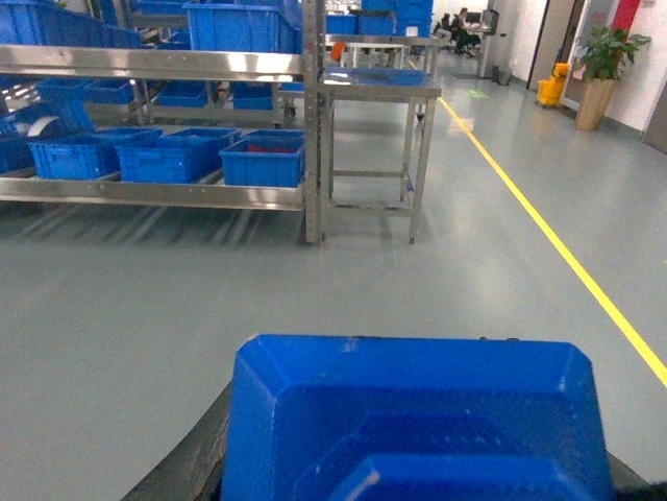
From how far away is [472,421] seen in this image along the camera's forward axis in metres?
0.068

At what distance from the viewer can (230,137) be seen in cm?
245.6

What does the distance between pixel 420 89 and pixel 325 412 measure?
1975 millimetres

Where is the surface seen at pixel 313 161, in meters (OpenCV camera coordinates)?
(-0.139, -0.470, 1.974)

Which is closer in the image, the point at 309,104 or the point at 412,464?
the point at 412,464

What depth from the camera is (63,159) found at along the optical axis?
1969 millimetres

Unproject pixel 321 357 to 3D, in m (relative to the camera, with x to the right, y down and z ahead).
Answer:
(-0.004, 0.016, 0.071)

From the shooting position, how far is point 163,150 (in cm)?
190.3

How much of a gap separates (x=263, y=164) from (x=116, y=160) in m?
0.823

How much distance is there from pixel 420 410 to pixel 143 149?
2114mm

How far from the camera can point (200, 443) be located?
0.237ft

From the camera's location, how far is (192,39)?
1609 millimetres

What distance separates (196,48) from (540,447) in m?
1.876

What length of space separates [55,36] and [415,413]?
2.210 meters

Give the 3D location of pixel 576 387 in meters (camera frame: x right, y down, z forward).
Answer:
(0.037, 0.020, 0.066)

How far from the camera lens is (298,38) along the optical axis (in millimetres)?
2011

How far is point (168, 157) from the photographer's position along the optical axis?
6.285 ft

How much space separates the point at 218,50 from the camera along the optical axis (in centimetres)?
162.7
